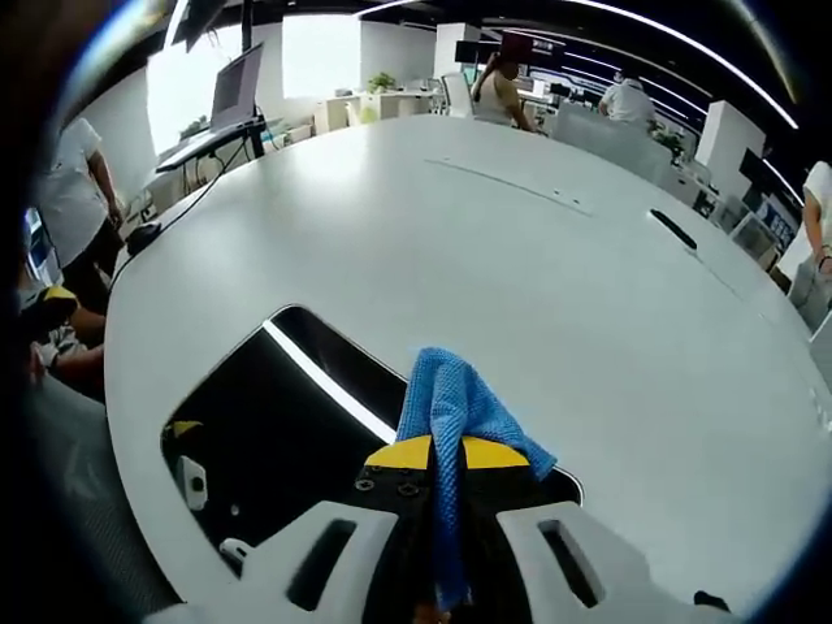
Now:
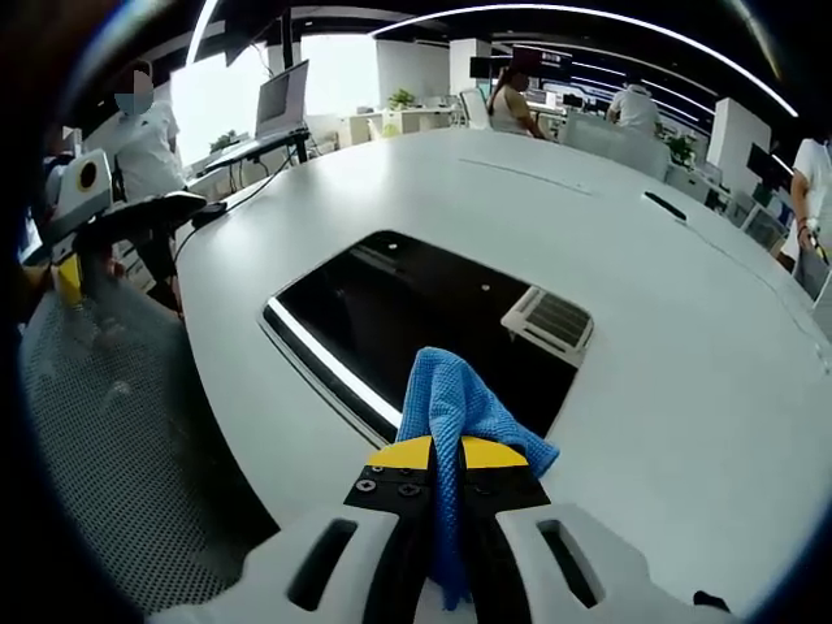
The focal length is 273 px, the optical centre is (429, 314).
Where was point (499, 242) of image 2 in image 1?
[462, 333]
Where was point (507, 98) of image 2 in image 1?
[497, 85]
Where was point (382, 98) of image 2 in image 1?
[363, 80]
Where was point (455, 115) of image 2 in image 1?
[436, 99]
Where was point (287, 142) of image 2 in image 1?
[242, 134]
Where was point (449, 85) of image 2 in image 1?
[433, 68]
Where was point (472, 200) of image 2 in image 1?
[432, 237]
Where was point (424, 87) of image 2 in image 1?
[407, 70]
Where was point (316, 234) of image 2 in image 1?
[222, 299]
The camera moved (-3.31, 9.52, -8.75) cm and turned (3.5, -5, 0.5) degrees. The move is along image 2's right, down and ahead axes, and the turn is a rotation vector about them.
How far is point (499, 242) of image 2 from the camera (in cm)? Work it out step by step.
Match in image 1: (462, 333)
Lens distortion: small
Corrected for the turn = (462, 333) rotated by (-3.5, 5, -0.5) degrees = (487, 350)
Shift in y = 350 - 242 = 108 px
Pixels from centre = 350 - 314 = 36 px
Depth = (focal length * move down - pixels from centre * move ahead) / shift = (273 * 9.52 - 36 * (-8.75)) / 108 = (2598.96 - (-315)) / 108 = 2913.96 / 108 = 27.0 cm
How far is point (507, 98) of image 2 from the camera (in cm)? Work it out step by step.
Match in image 1: (497, 85)
Lens distortion: too large to triangulate
Depth by eye: about 157.7 cm
